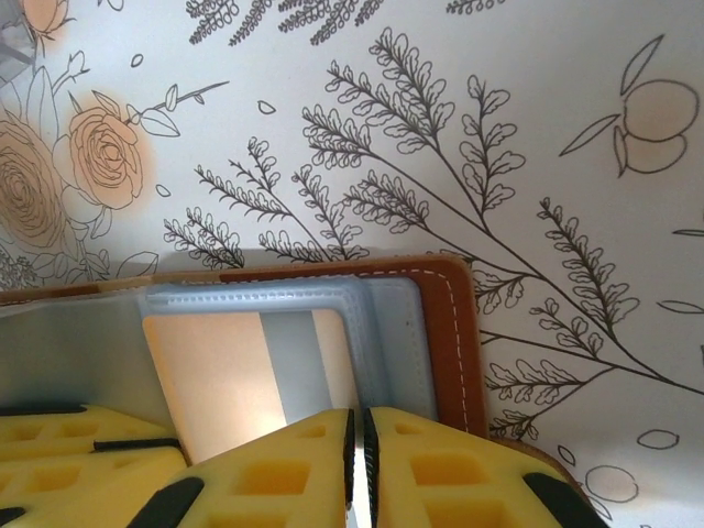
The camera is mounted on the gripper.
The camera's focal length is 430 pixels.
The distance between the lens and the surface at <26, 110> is 11.8 cm.
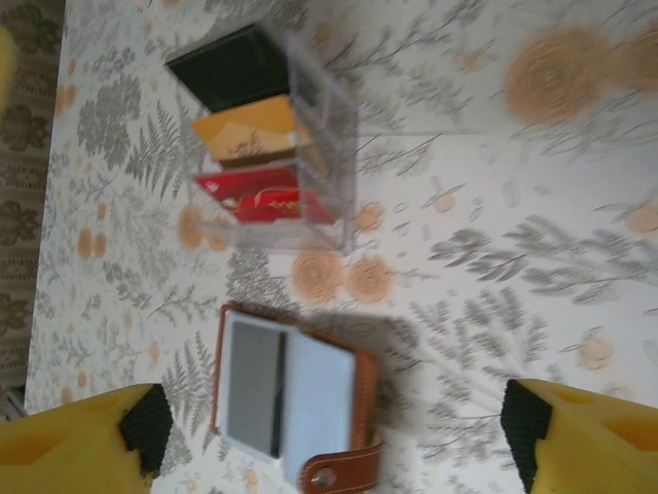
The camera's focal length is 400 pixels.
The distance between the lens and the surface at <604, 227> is 17.6 cm.
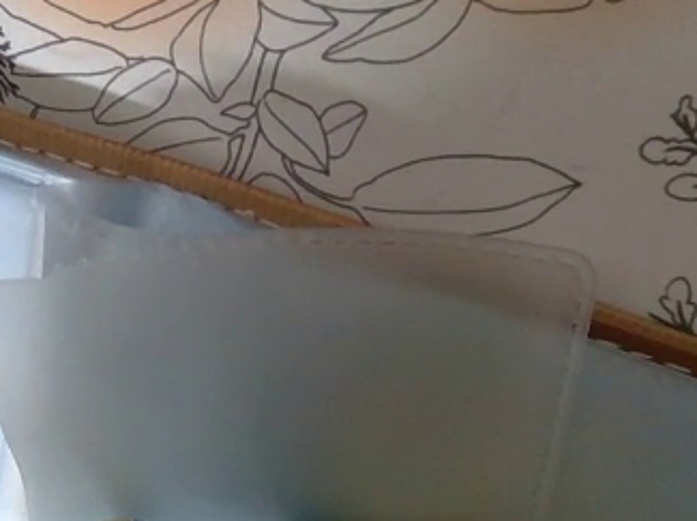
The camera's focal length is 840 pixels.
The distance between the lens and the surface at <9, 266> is 8.5 cm.
